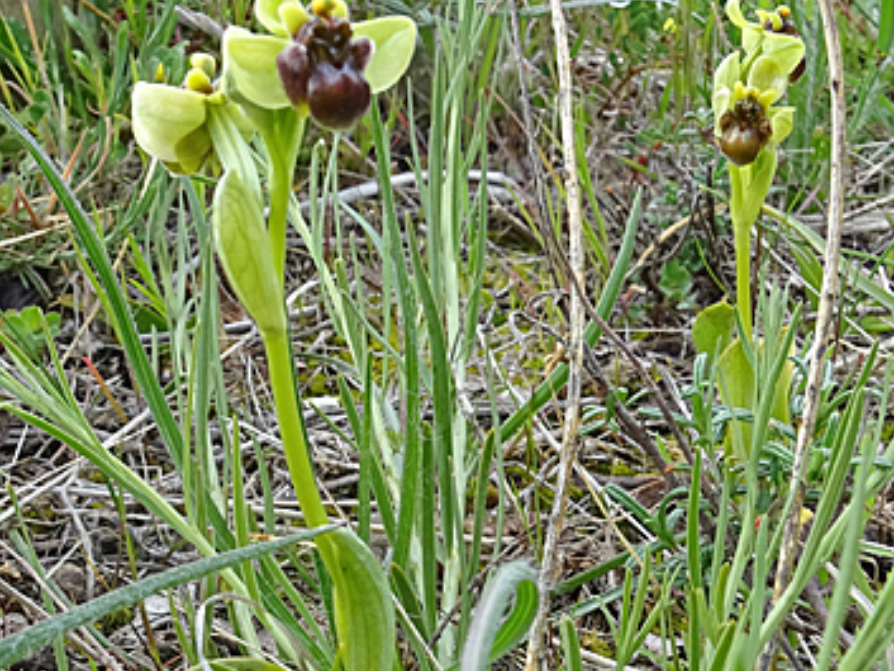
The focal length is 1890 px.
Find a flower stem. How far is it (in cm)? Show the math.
Position in the image: (295, 431)
Edge pixels: (272, 335), (327, 560)
Size in pixels = √((327 − 272)² + (560 − 335)²) = 232 px
True size ≈ 3.3 cm
Distance = focal length × true size ÷ size in pixels = 1890 × 3.3 ÷ 232 = 26.9 cm
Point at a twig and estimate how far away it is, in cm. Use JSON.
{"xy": [571, 330], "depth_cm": 29.5}
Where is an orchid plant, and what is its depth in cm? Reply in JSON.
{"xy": [254, 244], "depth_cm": 25.3}
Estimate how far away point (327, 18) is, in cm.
25.1
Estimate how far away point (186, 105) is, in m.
0.265
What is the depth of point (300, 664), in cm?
27.8
